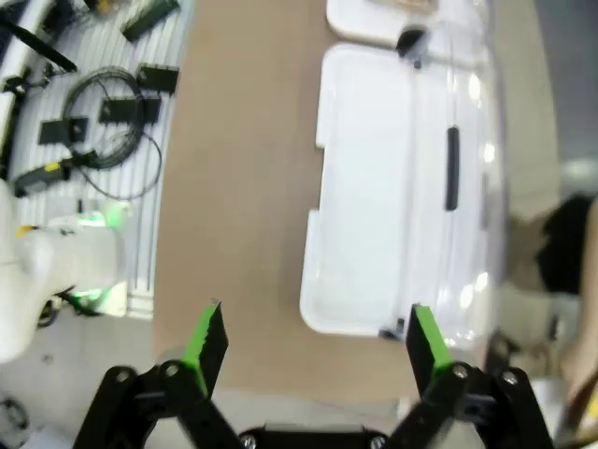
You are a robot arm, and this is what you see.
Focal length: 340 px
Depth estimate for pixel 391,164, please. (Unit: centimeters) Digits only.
52.6
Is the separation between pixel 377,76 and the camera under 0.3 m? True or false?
False.
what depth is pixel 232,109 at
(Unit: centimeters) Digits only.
52.0
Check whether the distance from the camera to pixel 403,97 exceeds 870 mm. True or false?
False.
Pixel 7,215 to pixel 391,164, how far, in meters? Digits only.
0.567
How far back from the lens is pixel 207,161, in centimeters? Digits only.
51.9
